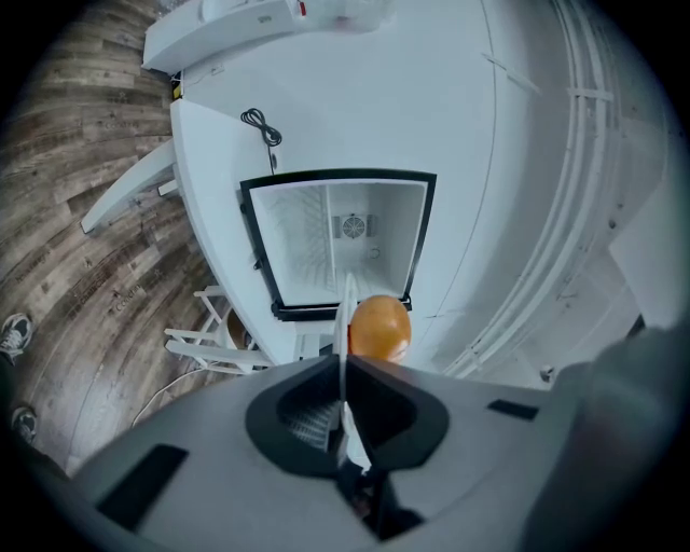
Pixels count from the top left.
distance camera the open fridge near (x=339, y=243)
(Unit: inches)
25.0 in
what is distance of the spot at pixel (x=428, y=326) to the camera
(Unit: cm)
187.2 cm
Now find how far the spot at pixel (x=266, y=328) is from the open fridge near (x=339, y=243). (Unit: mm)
406 mm
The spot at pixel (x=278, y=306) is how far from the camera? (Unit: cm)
52.7 cm
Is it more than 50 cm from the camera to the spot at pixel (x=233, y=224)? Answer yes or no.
no
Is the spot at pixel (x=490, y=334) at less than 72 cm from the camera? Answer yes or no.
no
